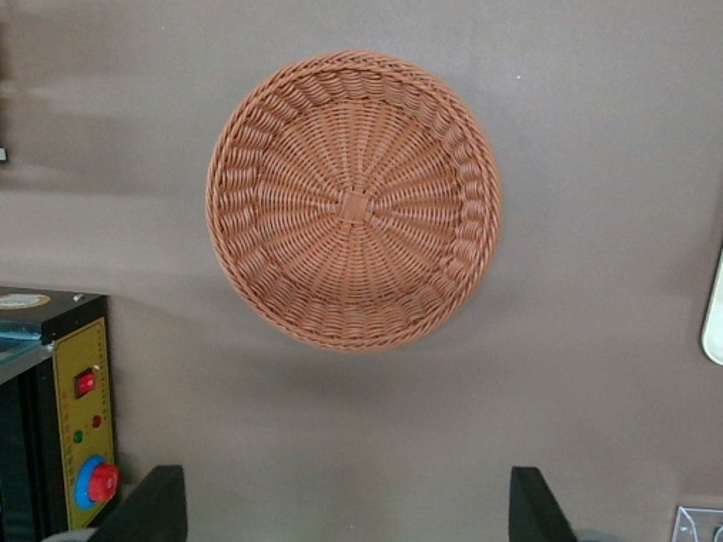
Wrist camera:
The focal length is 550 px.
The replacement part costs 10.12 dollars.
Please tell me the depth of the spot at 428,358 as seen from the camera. 63.1 cm
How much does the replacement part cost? The replacement part costs 10.12 dollars.
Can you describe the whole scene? A round, reddish-brown wicker basket sits on a plain grey surface. At the left is a black and yellow device with a red button on a blue ring, and a white object is partly in view at the right edge. Two dark gripper fingers show at the bottom.
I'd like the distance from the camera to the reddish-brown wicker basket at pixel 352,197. 59.0 cm
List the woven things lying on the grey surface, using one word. Basket
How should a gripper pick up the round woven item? Grip it gently by its braided rim so the weave isn't crushed or bent.
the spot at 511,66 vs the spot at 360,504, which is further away the spot at 360,504
